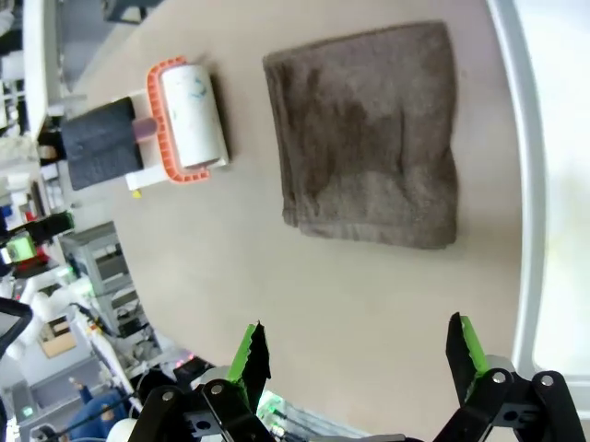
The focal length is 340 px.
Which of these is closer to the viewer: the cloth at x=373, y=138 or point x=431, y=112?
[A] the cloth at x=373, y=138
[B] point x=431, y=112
[B] point x=431, y=112
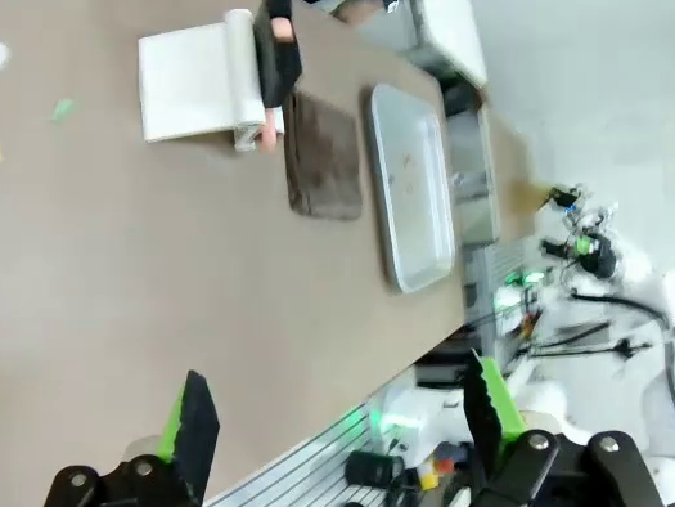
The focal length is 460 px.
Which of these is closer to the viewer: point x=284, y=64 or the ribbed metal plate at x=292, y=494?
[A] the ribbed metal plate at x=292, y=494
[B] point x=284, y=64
[B] point x=284, y=64
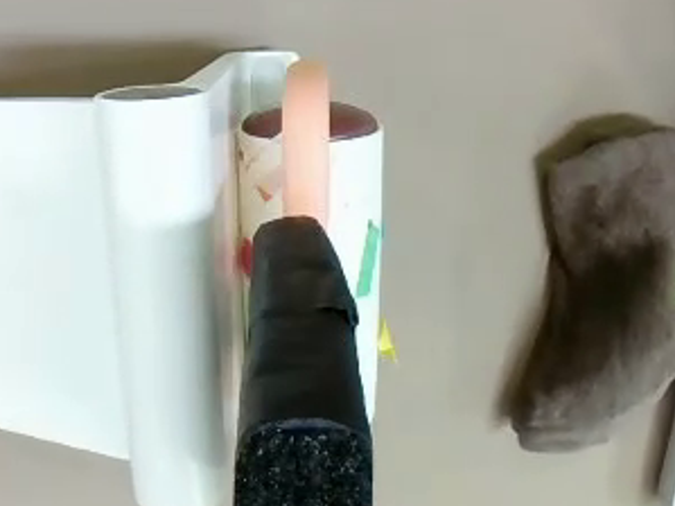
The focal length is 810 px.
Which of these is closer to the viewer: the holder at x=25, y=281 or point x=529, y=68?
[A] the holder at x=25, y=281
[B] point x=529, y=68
[A] the holder at x=25, y=281
